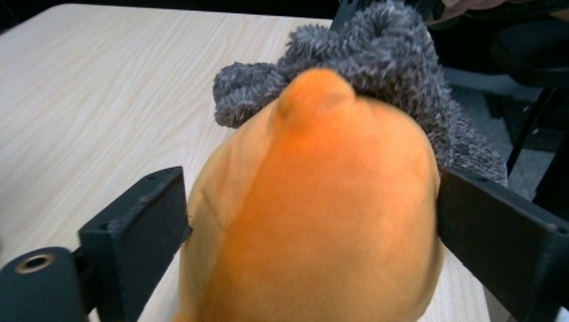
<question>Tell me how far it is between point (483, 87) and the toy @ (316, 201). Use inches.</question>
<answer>approx. 59.2 inches</answer>
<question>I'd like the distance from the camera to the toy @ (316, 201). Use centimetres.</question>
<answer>approx. 8.1 centimetres</answer>
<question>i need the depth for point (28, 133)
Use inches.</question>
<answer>approx. 11.0 inches</answer>
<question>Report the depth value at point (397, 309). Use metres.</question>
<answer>approx. 0.083 metres</answer>
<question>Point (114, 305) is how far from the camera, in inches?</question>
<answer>approx. 2.4 inches</answer>
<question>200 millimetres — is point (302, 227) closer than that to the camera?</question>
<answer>yes</answer>
